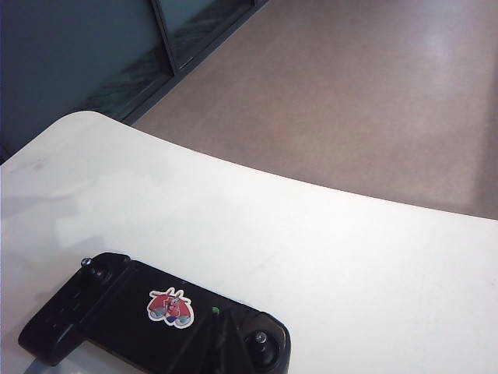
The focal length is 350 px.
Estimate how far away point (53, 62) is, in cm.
137.7
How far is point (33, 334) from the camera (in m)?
0.300
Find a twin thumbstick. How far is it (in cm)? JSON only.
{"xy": [261, 340], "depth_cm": 27.5}
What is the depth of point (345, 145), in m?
1.543
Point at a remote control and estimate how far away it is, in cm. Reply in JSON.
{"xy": [148, 319], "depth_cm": 30.9}
